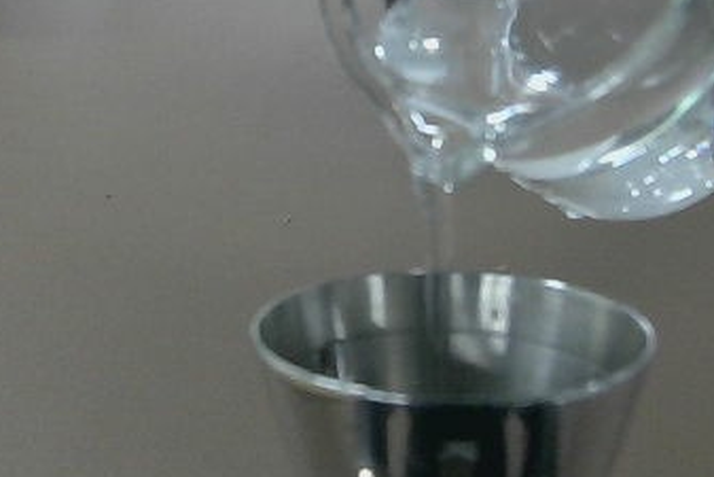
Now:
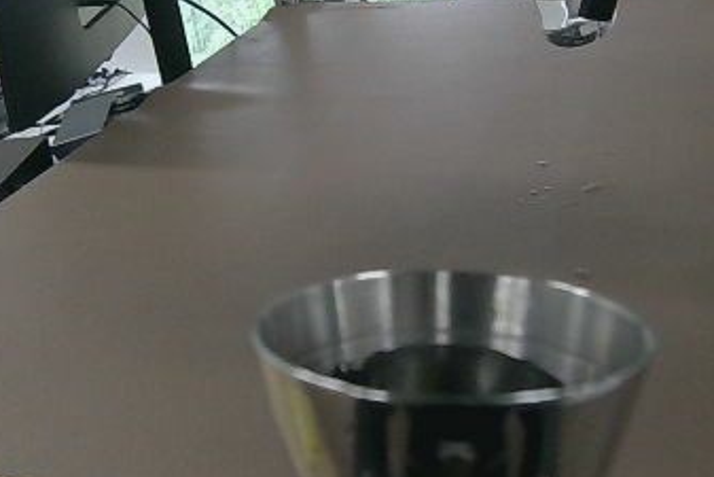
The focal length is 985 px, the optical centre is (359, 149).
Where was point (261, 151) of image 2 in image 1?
[49, 12]
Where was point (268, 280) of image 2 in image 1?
[36, 188]
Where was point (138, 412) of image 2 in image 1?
out of view
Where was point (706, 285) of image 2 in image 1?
hidden
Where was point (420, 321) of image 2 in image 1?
moved
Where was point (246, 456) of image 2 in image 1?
out of view
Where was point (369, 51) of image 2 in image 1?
out of view
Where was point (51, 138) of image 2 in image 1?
out of view
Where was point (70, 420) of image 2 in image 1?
out of view
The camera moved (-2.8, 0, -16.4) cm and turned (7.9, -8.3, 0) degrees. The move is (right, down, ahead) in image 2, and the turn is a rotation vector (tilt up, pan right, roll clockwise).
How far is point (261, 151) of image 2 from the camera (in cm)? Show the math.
Same point in image 1: (49, 12)
Lens distortion: small
Corrected for the turn = (49, 12) rotated by (-7.9, 8.3, 0) degrees = (202, 151)
Disparity in x = 202 − 261 = -59 px
Pixels from centre = 202 − 359 = -157 px
Depth = (focal length × move right − pixels from centre × move ahead) ÷ disparity = (985 × (-2.8) − (-157) × (-16.4)) ÷ (-59) = (-2758 − 2574.8) ÷ (-59) = -5332.8 ÷ (-59) = 90.4 cm
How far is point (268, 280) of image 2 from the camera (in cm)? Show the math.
Same point in image 1: (36, 188)
Lens distortion: small
Corrected for the turn = (36, 188) rotated by (-7.9, 8.3, 0) degrees = (185, 322)
Disparity in x = 185 − 268 = -83 px
Pixels from centre = 185 − 359 = -174 px
Depth = (focal length × move right − pixels from centre × move ahead) ÷ disparity = (985 × (-2.8) − (-174) × (-16.4)) ÷ (-83) = (-2758 − 2853.6) ÷ (-83) = -5611.6 ÷ (-83) = 67.6 cm
